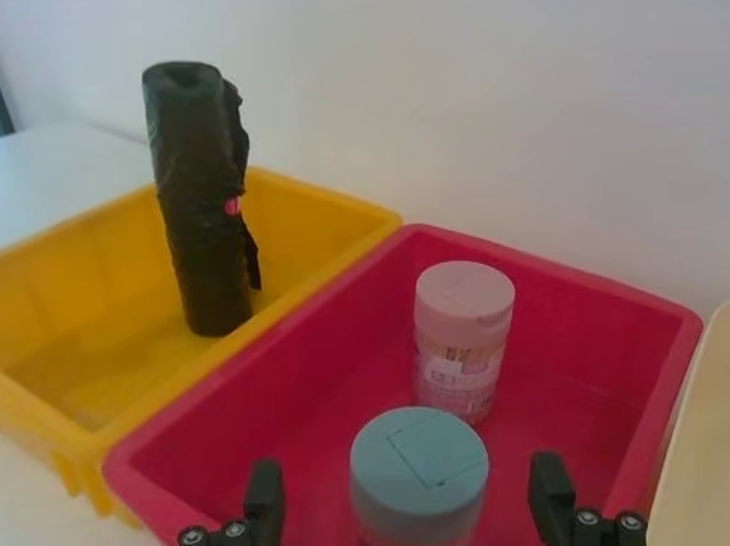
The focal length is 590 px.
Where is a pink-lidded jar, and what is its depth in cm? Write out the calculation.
Pixel: (465, 340)
Opposite edges: (414, 334), (505, 346)
Size in the image = sqrt((505 - 414)^2 + (346 - 334)^2) = 92 px
Actual size ≈ 4.6 cm
Distance = focal length * actual size / size in the image = 590 * 4.6 / 92 = 29.5 cm
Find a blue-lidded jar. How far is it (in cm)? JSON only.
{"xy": [417, 496], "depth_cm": 19.8}
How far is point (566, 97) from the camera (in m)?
0.38
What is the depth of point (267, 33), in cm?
47.8
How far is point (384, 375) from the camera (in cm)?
36.4
